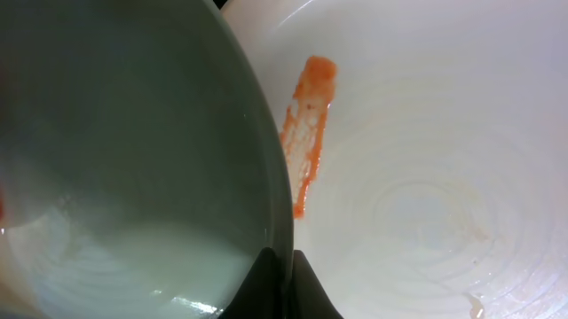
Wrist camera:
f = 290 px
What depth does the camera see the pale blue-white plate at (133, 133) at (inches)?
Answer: 4.6 inches.
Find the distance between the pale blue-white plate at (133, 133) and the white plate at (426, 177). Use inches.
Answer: 4.8 inches.
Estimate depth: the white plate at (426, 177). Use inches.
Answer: 4.7 inches.
